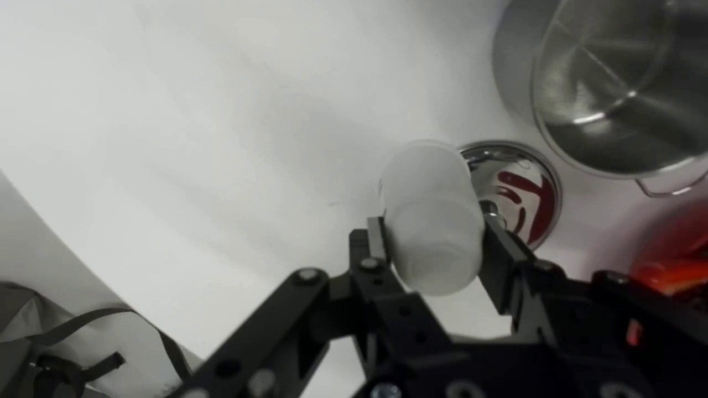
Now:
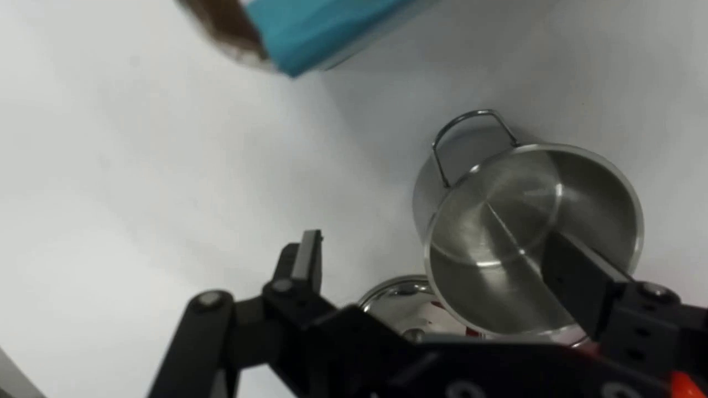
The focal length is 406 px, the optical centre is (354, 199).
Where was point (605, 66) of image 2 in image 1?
out of view
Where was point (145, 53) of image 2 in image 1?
out of view
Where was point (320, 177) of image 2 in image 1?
[385, 21]
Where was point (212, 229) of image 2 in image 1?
[264, 91]
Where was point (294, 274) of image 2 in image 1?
on the gripper
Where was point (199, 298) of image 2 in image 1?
on the gripper
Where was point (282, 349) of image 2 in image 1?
on the gripper
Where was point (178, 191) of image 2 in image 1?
[227, 46]
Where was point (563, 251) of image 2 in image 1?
on the gripper
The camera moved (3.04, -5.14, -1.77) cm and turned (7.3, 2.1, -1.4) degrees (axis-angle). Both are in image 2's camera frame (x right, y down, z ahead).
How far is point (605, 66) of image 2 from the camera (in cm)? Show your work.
In image 1: out of view, so can't triangulate
Estimated depth ≈ 21.6 cm
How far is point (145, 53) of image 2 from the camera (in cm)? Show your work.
In image 1: out of view, so can't triangulate
Estimated depth ≈ 22.0 cm
